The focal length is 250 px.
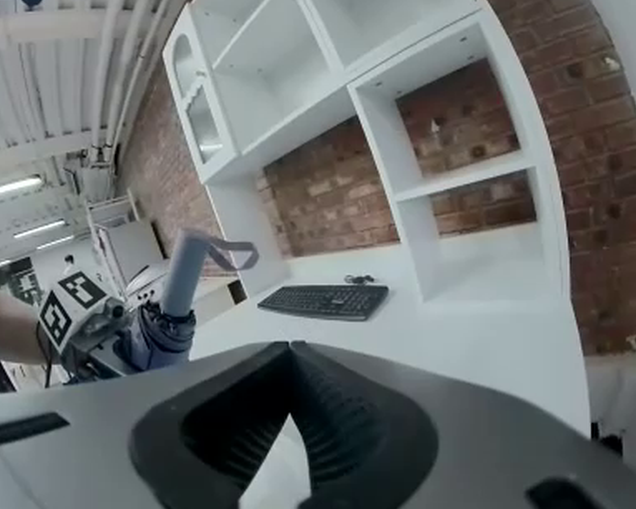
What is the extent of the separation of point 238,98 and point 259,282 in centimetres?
72.0

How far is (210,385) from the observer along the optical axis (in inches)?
2.88

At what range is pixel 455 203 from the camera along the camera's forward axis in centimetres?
68.2

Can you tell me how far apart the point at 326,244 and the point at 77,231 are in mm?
5682

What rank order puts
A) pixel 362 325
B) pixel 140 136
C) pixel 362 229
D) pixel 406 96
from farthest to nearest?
pixel 140 136, pixel 362 229, pixel 406 96, pixel 362 325

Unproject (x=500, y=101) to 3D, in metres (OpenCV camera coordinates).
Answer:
(0.469, -0.363, 0.496)

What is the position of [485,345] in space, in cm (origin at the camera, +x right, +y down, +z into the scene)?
(27.2, 15.1, 36.9)

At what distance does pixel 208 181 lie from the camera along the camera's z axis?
874 mm

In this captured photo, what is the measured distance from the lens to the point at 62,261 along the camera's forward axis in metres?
3.753

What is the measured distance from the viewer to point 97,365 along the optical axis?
212 millimetres

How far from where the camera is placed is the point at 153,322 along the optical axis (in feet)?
0.734

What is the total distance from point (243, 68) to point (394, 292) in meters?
0.853

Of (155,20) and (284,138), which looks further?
(155,20)

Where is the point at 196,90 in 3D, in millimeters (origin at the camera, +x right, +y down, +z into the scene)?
(-413, -567, 696)

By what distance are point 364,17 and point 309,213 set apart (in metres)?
0.724

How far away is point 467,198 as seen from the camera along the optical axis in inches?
25.82

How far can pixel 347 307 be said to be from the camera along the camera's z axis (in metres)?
0.632

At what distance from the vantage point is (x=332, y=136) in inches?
32.46

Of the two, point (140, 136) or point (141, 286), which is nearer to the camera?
point (141, 286)

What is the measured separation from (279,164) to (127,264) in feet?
7.254

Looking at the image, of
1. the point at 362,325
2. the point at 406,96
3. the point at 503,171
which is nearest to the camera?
the point at 503,171

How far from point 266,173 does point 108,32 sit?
1.382 meters

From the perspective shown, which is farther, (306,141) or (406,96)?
(306,141)
